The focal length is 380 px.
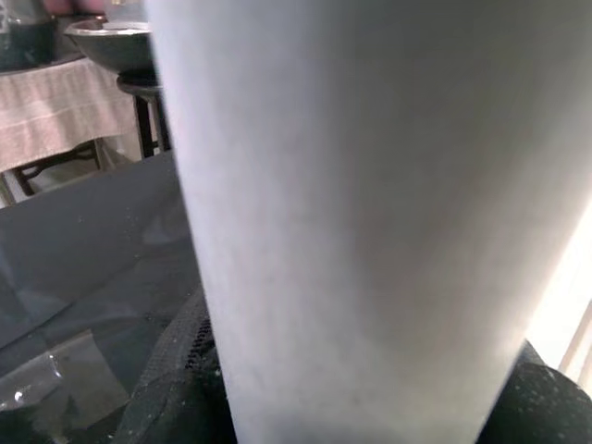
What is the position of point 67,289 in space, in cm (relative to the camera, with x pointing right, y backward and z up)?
(-14.5, -23.9, -4.6)

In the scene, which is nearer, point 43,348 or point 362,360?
point 362,360

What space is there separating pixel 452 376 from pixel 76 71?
0.97 metres

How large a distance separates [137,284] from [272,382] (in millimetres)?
212

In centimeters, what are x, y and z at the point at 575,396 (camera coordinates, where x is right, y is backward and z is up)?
(4.5, -6.0, -2.9)

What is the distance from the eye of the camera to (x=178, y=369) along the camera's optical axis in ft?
0.20

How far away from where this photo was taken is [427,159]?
4.3 centimetres

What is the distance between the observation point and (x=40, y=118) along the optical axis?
807mm

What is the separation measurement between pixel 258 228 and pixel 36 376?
20.2 centimetres

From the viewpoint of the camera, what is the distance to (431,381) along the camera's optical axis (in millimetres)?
58

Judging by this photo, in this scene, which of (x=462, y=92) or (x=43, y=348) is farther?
(x=43, y=348)

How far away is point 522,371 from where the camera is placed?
0.06m

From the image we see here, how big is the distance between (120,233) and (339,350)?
274mm

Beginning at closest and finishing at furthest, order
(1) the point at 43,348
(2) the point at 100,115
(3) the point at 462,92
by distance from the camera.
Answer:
(3) the point at 462,92, (1) the point at 43,348, (2) the point at 100,115

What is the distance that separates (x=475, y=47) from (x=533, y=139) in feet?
0.04

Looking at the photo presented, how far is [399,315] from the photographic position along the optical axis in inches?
2.05

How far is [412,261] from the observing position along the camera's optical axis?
0.05 meters

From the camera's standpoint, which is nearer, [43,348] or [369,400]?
[369,400]

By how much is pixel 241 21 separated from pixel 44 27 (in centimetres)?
97.8

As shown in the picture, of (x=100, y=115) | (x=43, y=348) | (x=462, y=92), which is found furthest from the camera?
(x=100, y=115)

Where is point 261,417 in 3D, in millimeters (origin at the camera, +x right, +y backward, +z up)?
(-5, -62, -33)

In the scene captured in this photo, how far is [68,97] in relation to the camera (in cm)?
82.6

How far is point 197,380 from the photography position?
0.200 feet
